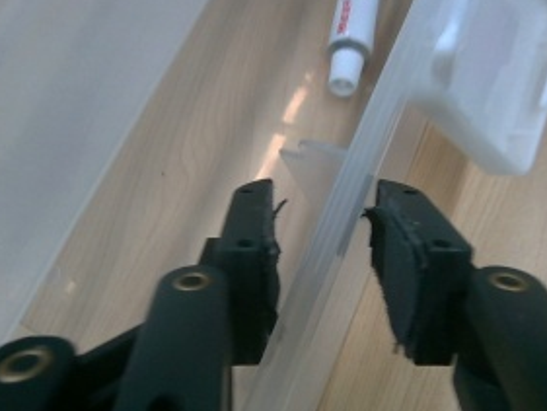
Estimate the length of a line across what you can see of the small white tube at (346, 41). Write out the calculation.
Physical span ≈ 1.9 cm
Edges: (329, 39), (372, 44)
Apparent span = √((372 - 329)² + (44 - 39)²) = 43 px
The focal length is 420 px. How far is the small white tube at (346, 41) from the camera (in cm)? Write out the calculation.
Depth = focal length × physical span / apparent span = 420 × 1.9 / 43 = 18.6 cm
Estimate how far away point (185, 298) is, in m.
0.072
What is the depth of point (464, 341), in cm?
7.7
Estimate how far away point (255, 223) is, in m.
0.090
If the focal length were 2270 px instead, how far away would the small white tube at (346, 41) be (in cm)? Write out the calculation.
Depth = focal length × physical span / apparent span = 2270 × 1.9 / 43 = 100.3 cm
